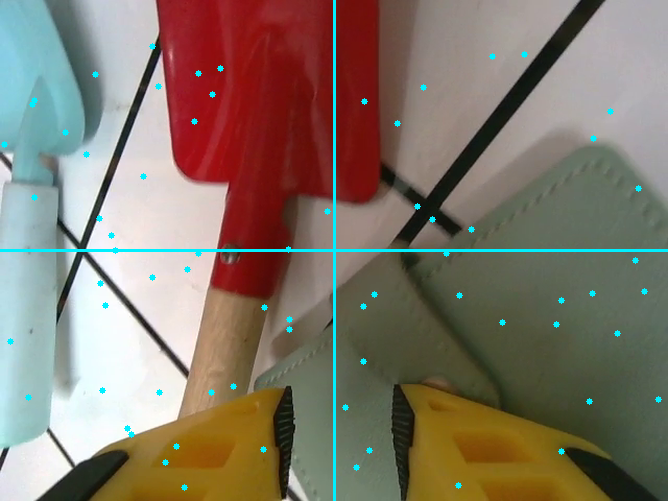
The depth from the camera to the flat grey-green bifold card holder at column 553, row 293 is 8 cm.
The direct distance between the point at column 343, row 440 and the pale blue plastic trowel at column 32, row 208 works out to 14 cm.
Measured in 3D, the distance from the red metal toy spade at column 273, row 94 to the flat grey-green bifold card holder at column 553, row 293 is 8 cm.
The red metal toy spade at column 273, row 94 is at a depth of 10 cm.
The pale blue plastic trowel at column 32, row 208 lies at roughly 15 cm from the camera.
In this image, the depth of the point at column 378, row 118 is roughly 9 cm.
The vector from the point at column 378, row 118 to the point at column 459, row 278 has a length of 4 cm.
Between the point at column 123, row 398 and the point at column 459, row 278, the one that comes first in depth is the point at column 459, row 278.
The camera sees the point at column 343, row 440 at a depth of 11 cm.
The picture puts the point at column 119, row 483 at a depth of 6 cm.
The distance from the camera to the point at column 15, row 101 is 16 cm.
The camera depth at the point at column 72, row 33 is 15 cm.
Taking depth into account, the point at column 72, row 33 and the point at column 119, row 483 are 16 cm apart.
